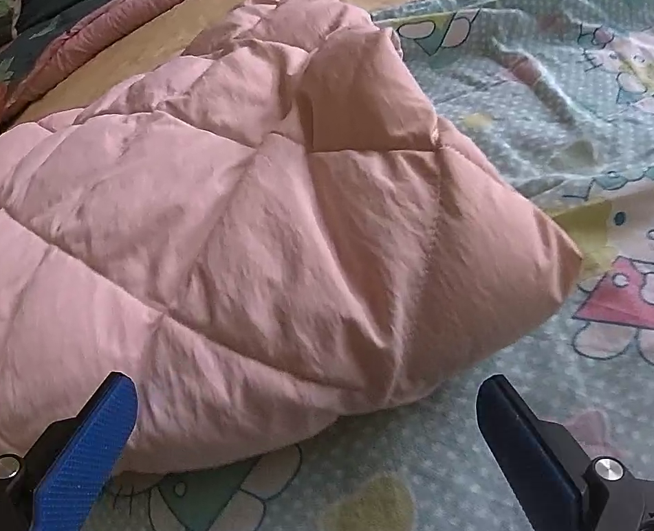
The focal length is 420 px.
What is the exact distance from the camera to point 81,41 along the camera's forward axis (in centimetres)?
82.1

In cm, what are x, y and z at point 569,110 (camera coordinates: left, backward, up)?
(-14.1, -20.2, 8.8)

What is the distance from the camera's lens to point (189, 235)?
0.12 meters

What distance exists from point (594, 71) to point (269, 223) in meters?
0.24

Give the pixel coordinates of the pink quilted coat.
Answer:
(200,250)

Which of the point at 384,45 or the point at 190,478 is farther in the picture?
the point at 190,478

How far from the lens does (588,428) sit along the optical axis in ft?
0.38

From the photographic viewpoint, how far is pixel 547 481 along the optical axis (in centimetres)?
6.9

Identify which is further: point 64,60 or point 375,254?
point 64,60

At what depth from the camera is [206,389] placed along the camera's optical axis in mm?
105

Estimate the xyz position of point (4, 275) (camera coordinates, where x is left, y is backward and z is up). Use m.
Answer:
(0.132, -0.136, -0.005)

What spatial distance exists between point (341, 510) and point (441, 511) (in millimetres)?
36

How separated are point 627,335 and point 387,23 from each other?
0.909 feet

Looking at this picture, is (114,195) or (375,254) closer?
(375,254)

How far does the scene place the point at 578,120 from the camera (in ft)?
0.64

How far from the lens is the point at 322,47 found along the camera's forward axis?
0.15 metres

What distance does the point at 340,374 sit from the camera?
0.10 metres
